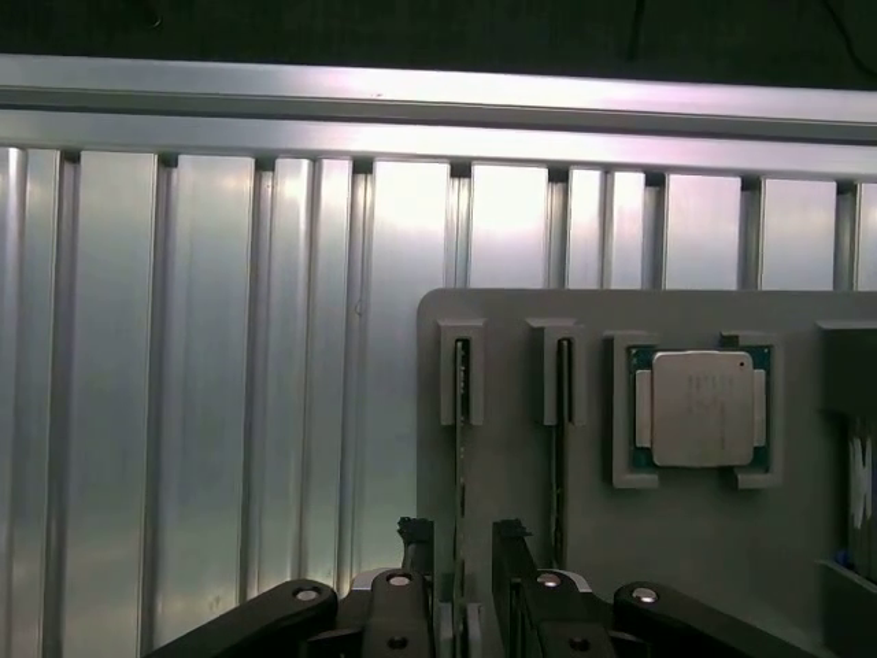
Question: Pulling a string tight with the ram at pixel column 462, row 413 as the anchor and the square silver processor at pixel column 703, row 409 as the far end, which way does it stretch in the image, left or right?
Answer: right

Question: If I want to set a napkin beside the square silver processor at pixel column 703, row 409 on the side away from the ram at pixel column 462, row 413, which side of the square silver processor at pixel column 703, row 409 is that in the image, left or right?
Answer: right

